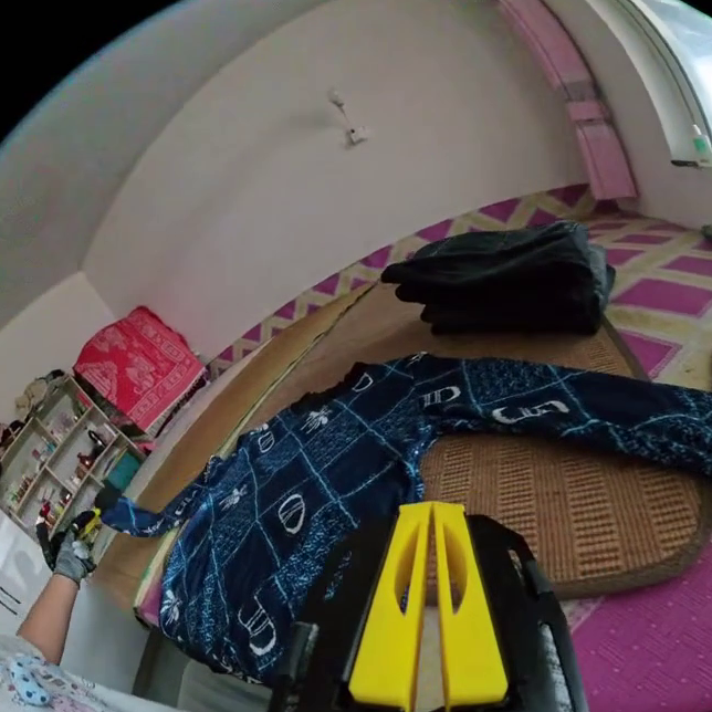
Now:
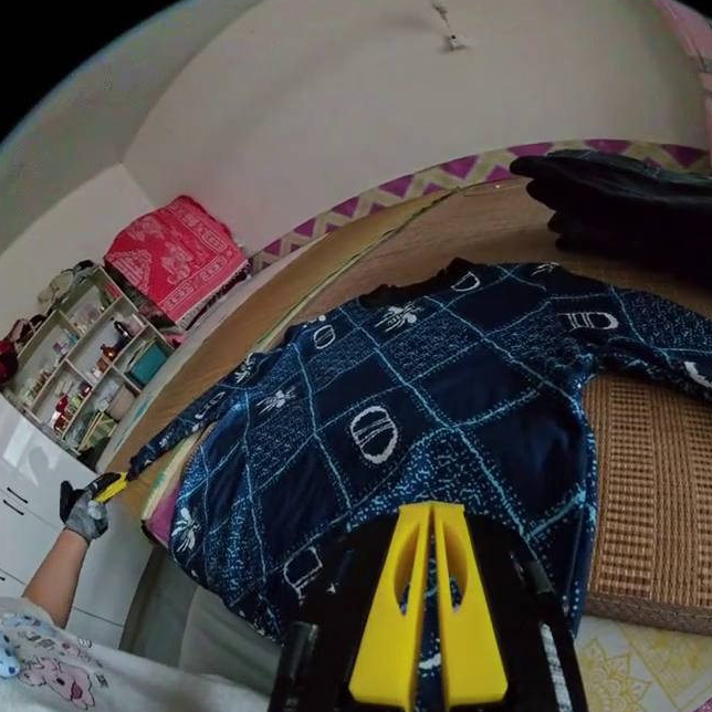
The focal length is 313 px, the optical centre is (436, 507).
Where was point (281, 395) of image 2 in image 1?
[236, 493]
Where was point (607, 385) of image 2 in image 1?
[445, 444]
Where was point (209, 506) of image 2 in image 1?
[187, 585]
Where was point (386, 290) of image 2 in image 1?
[309, 397]
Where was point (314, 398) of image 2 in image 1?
[258, 493]
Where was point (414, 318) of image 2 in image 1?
[325, 420]
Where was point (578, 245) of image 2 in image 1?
[446, 329]
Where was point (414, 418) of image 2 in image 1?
[316, 498]
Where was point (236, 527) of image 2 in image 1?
[207, 596]
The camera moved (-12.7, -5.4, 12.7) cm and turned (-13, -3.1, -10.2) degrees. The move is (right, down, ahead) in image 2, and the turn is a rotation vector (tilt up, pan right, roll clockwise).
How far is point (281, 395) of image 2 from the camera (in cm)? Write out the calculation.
Match in image 1: (236, 493)
Lens distortion: too large to triangulate
Estimated depth ≈ 51.1 cm
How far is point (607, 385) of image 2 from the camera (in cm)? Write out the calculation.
Match in image 1: (445, 444)
Lens distortion: too large to triangulate
Estimated depth ≈ 30.3 cm
